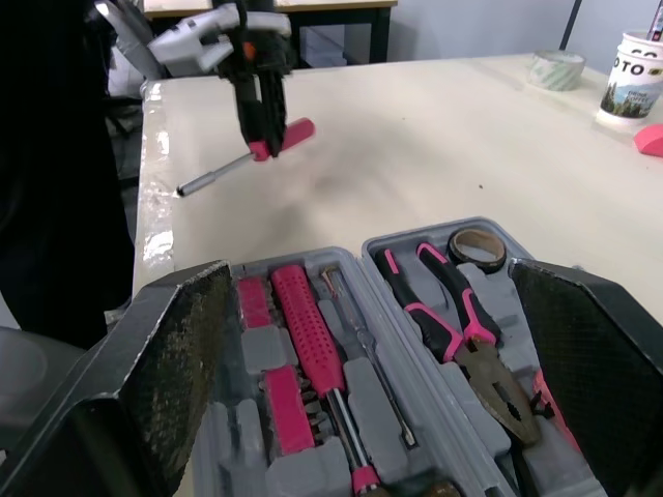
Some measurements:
Question: Ignore everything else; how wide is the pink perforated handle at <309, 333>?
Answer: 2.1 centimetres

Question: Ranking the pliers and the tape roll at <555, 71> by distance from the camera, which comes out farther?
Answer: the tape roll

